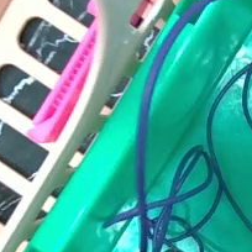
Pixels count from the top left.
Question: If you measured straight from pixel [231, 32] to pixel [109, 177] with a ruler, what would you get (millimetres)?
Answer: 73

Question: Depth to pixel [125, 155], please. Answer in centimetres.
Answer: 16.6

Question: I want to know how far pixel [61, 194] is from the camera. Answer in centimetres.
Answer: 16.9

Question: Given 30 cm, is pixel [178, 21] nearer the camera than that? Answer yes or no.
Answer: yes

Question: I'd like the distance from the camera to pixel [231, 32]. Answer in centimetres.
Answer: 19.8

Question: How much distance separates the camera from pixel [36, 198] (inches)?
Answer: 6.4

